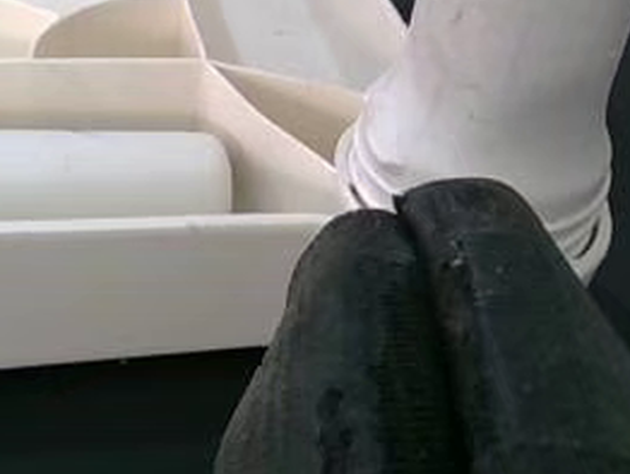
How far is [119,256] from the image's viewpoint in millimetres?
159

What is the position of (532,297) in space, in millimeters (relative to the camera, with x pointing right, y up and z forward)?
(16, -4, 72)

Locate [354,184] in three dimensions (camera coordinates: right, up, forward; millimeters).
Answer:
(7, 9, 174)

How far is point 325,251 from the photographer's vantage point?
8.5 cm

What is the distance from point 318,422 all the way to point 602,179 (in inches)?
4.89

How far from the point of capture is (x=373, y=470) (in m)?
0.062

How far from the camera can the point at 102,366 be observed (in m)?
0.196

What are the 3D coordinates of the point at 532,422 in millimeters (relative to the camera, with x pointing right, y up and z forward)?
(14, -12, 62)

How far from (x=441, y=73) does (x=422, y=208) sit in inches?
2.94

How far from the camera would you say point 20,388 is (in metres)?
0.189

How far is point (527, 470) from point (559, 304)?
0.016 m

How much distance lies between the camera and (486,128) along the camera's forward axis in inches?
6.26

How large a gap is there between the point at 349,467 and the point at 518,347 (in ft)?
0.047

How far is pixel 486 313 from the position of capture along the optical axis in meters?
0.071

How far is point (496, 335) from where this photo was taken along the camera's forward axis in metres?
0.068

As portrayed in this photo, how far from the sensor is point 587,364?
0.218 ft

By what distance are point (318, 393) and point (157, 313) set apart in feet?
0.354
